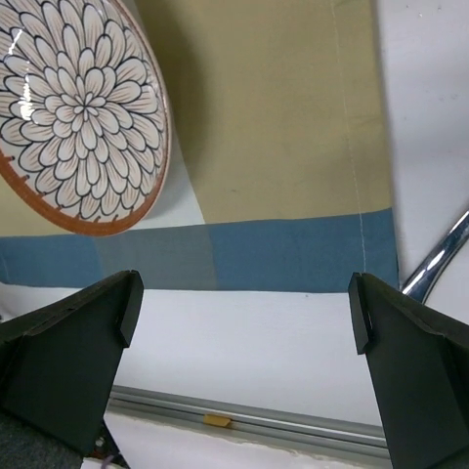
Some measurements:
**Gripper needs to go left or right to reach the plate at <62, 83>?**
Left

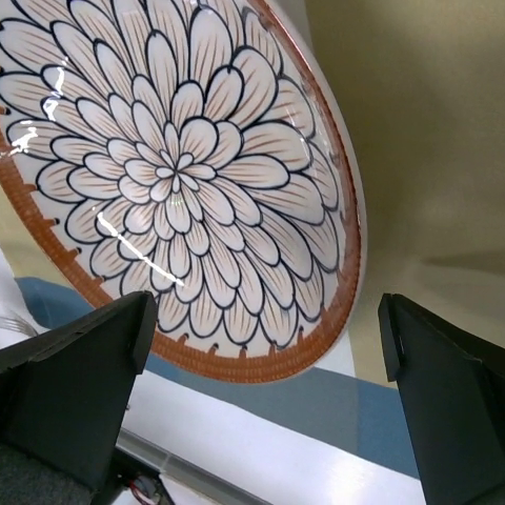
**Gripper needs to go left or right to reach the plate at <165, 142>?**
Left

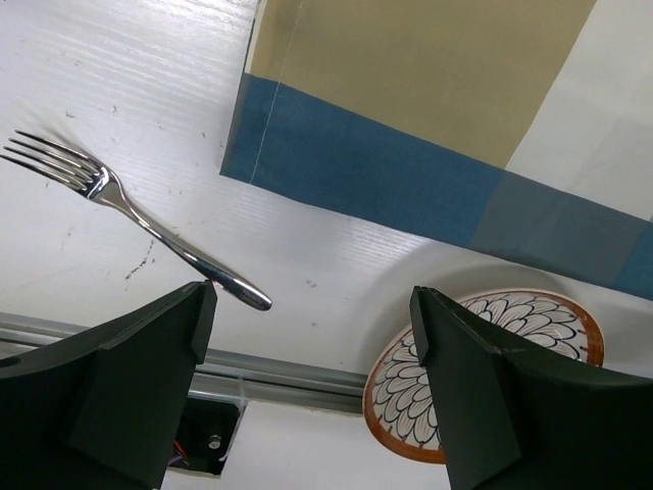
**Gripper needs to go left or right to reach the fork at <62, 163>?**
Left

